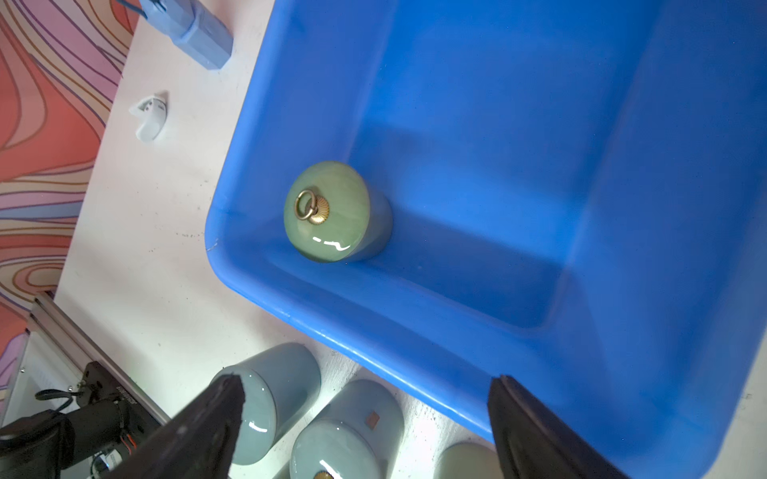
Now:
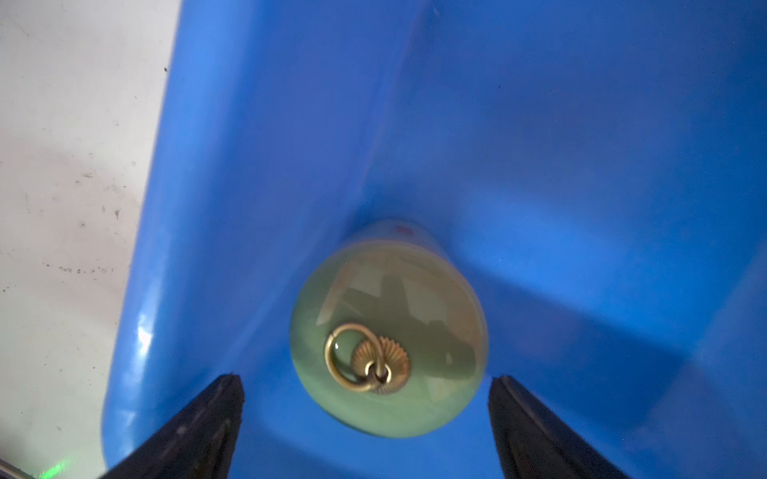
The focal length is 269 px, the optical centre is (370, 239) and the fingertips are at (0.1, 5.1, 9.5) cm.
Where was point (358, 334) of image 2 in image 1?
[308, 195]
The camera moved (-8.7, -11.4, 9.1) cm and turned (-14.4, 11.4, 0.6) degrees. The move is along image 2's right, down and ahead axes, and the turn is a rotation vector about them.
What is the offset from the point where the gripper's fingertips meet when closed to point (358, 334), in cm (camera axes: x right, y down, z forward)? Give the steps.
In image 1: (308, 195)
Lens distortion: small
Corrected for the turn = (308, 195) rotated by (14.4, -11.4, -0.6) degrees = (239, 116)
Disparity in y = 116 - 334 = -218 px
Pixels from centre = 116 - 239 = -123 px
Depth = (focal length × move down - pixels from centre × move ahead) / disparity = (269 × (-11.4) - (-123) × 9.1) / (-218) = (-3066.6 - (-1119.3)) / (-218) = -1947.3 / (-218) = 8.9 cm
Right of the camera ≈ -0.4 cm
Down from the camera ≈ 3.0 cm
Offset = (right, down, depth) - fingertips = (-0.4, 3.0, 8.9) - (0.1, 5.1, 9.5) = (-0.5, -2.1, -0.6) cm
Is that point where the fingertips would close? no
